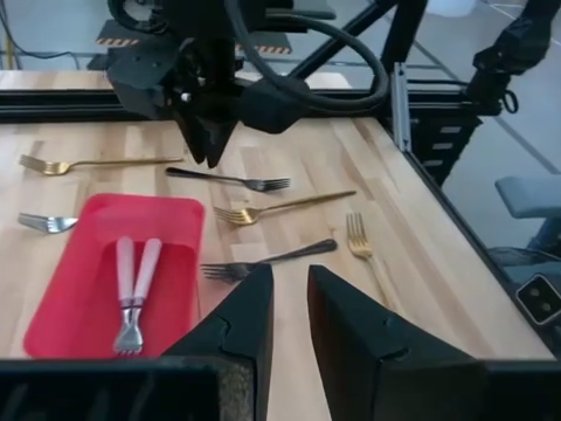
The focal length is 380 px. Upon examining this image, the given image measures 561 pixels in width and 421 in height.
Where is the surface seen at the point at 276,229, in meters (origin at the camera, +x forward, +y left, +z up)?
(0.488, 0.006, -0.025)

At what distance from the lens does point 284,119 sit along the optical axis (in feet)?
0.938

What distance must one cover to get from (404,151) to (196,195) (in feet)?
1.210

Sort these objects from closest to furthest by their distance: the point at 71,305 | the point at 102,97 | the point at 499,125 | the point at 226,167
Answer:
the point at 71,305
the point at 226,167
the point at 102,97
the point at 499,125

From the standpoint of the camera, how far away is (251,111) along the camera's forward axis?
28.5 cm

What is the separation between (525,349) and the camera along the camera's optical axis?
415mm

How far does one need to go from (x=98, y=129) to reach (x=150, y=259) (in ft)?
0.949

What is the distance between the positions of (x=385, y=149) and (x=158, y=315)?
46.4 centimetres

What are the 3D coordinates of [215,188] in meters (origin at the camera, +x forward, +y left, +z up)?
(0.526, 0.091, 0.030)

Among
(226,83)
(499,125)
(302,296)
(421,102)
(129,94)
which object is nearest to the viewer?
(129,94)

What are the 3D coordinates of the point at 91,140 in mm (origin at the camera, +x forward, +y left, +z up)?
(559, 288, 106)

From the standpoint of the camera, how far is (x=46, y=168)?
0.493 meters

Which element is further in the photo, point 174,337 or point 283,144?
point 283,144

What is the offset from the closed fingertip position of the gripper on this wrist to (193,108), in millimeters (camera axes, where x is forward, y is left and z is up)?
(210, 78, 107)

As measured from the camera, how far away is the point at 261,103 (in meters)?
0.282

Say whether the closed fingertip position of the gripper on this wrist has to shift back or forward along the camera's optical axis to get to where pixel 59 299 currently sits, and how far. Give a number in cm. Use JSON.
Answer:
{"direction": "forward", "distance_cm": 21.0}

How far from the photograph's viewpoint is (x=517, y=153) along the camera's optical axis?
241.5 centimetres

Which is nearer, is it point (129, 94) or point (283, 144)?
point (129, 94)

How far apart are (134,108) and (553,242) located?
0.970 meters

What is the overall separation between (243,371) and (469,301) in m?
0.472

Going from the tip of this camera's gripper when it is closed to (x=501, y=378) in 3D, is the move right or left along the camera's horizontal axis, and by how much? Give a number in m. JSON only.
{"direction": "right", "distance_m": 0.018}

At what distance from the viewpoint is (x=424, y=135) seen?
30.90 inches

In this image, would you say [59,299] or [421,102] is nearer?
[59,299]

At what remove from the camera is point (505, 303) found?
0.456 meters

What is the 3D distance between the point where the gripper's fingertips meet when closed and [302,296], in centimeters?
32.1

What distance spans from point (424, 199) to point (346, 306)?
0.536 meters

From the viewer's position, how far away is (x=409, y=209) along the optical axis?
552mm
